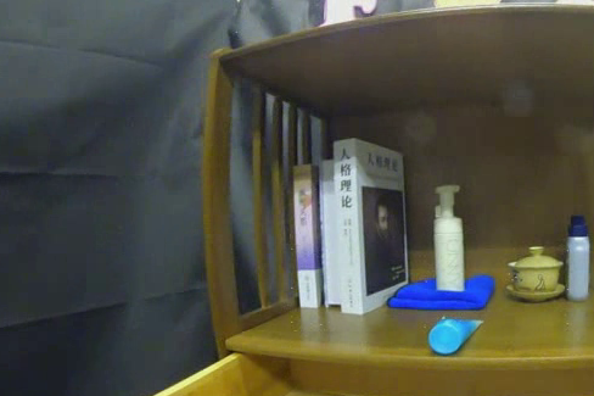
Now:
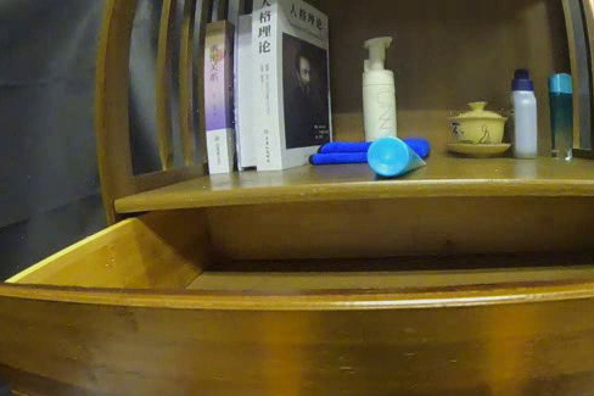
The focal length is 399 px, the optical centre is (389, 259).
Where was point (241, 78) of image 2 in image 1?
[327, 225]
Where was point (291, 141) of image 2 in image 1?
[371, 288]
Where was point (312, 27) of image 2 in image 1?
[388, 171]
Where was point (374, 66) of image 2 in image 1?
[444, 213]
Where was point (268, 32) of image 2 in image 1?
[349, 186]
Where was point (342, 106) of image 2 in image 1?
[417, 244]
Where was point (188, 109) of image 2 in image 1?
[281, 246]
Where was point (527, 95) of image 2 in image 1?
[581, 241]
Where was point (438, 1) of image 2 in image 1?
[503, 135]
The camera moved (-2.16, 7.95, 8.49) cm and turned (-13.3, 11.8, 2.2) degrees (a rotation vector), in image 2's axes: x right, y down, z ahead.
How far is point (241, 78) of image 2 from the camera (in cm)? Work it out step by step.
Match in image 1: (327, 225)
Lens distortion: too large to triangulate
Depth by eye ≈ 41.9 cm
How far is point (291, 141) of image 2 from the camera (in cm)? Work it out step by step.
Match in image 1: (371, 288)
Lens distortion: too large to triangulate
Depth by eye ≈ 44.9 cm
